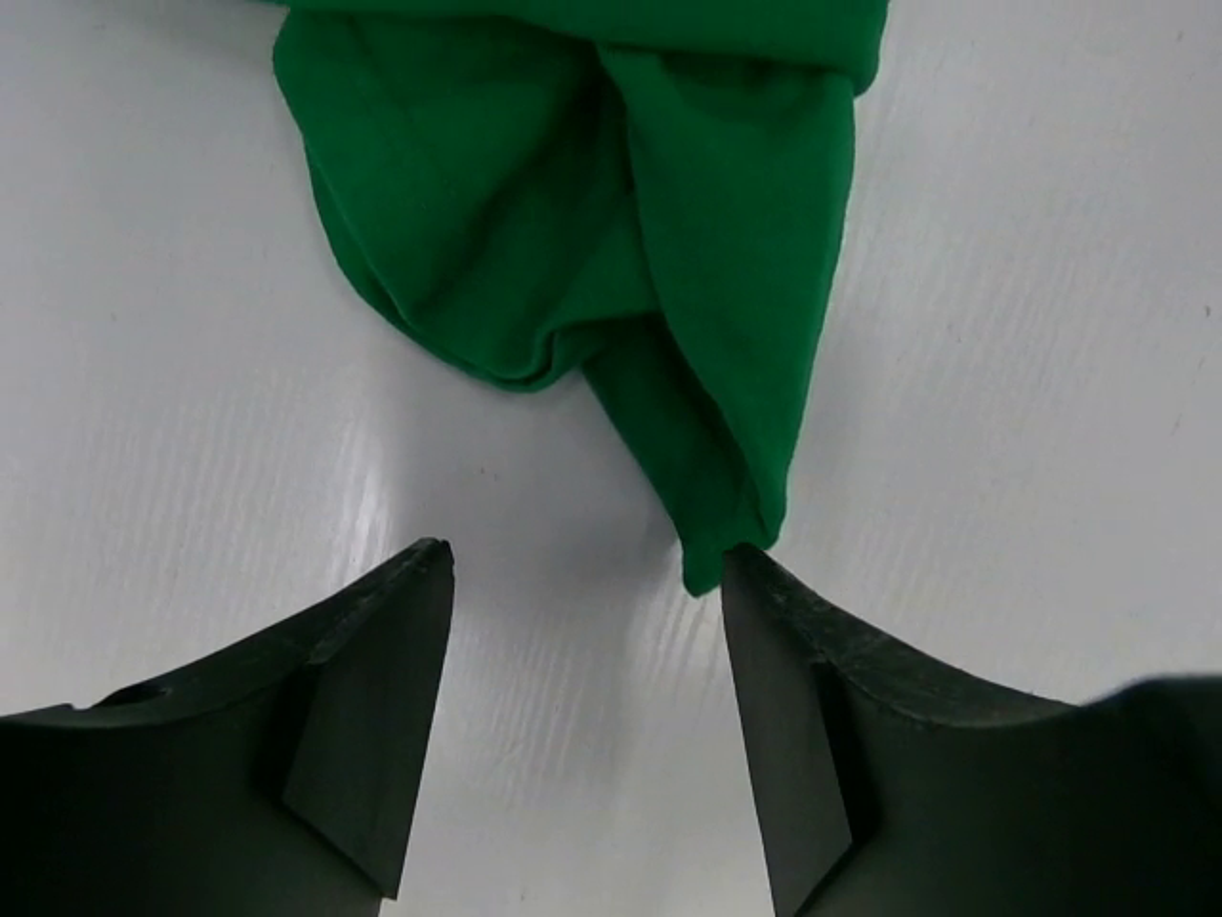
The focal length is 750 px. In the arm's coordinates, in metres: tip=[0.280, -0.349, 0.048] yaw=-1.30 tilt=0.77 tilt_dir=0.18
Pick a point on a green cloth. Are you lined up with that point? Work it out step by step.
Green cloth: at (600, 186)
Spot straight below the gripper: (580, 521)
Offset right in the image ≈ 0.004 m
Offset up in the image ≈ 0.073 m
Image right, in the arm's axes = (cos(yaw), sin(yaw)) = (cos(-1.30), sin(-1.30)) = (0.267, -0.964)
Image up, in the arm's axes = (-sin(yaw), cos(yaw)) = (0.964, 0.267)
Move = offset right × image right + offset up × image up = 0.004 × (0.267, -0.964) + 0.073 × (0.964, 0.267) = (0.071, 0.016) m
Goal = tip + move = (0.280, -0.349) + (0.071, 0.016) = (0.351, -0.333) m
Distance to move = √(0.071² + 0.016²) = 0.073 m
Lined up (within 0.02 m)? 0.073 ≥ 0.02, so no
